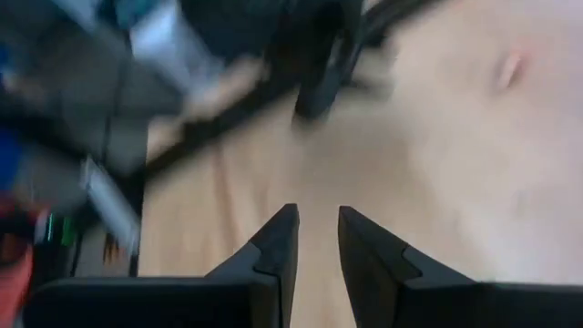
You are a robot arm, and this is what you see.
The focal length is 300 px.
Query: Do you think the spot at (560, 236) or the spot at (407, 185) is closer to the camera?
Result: spot at (560, 236)
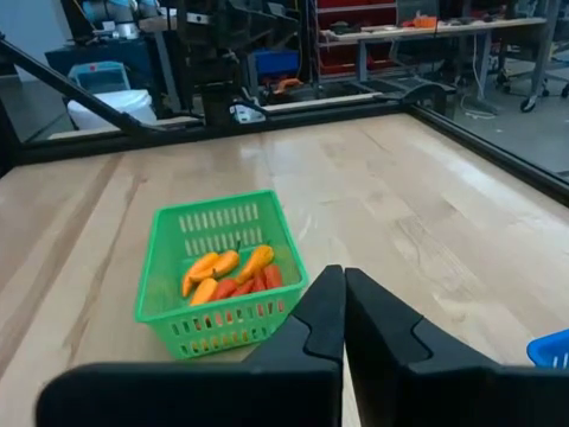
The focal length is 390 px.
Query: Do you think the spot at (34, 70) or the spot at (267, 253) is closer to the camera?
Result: spot at (267, 253)
